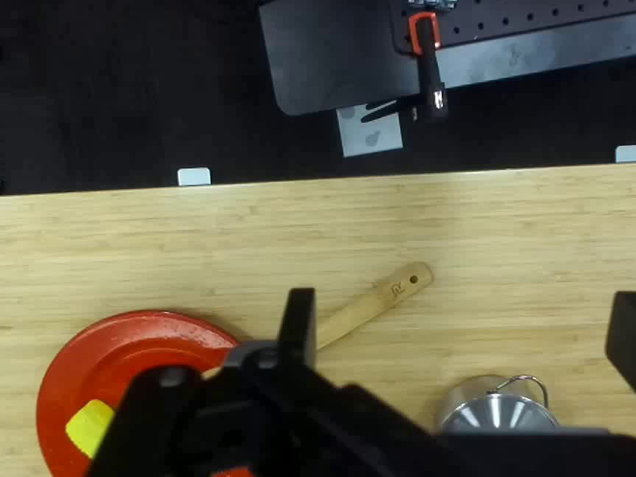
So how far away from us is the spot at pixel (x=12, y=134) in this picture? Tell me briefly.
=> Depth: 145.2 centimeters.
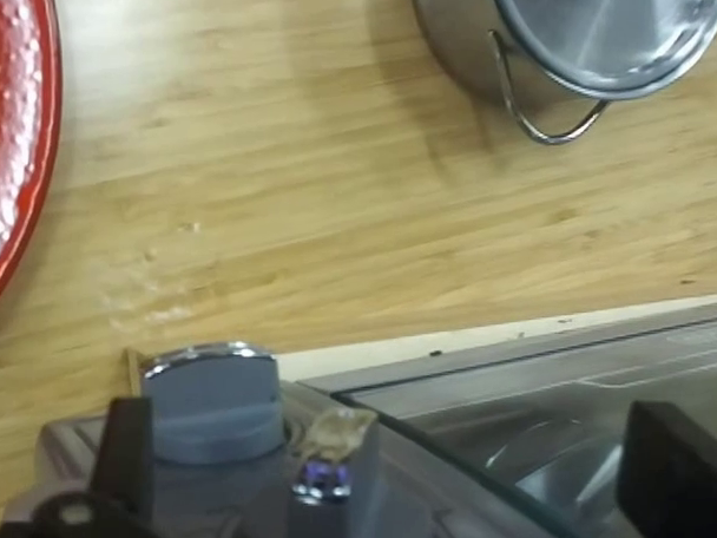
So how far away from us is the top knob at (x=344, y=524) in this picture? Tell me briefly.
=> Depth: 13.9 centimeters.
